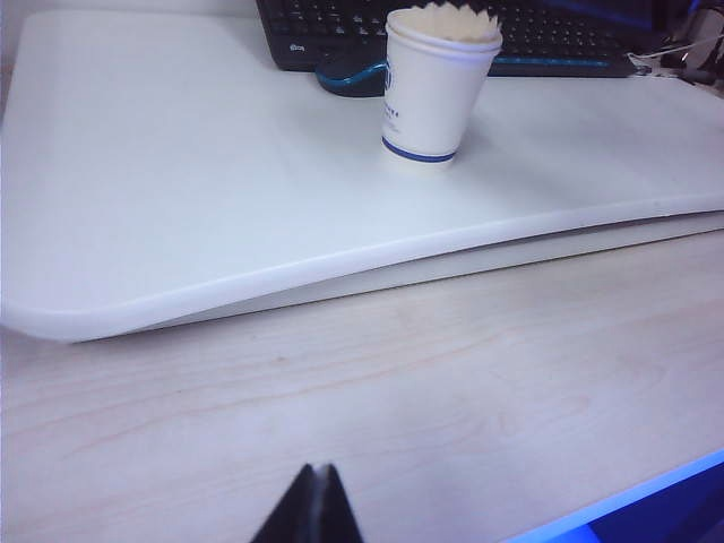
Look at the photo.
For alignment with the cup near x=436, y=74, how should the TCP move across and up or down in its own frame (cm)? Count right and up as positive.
(4.4, 3.6)
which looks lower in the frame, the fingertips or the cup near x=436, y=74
the fingertips
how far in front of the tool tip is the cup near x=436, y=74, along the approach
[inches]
9.9
